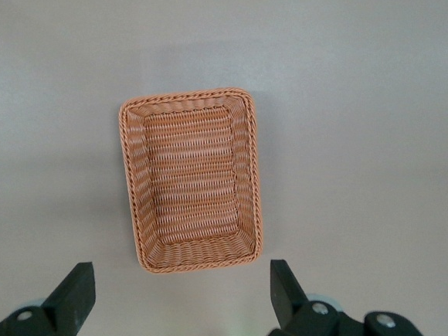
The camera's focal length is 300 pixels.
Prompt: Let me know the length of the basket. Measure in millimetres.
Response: 340

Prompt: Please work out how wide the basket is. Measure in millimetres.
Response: 242

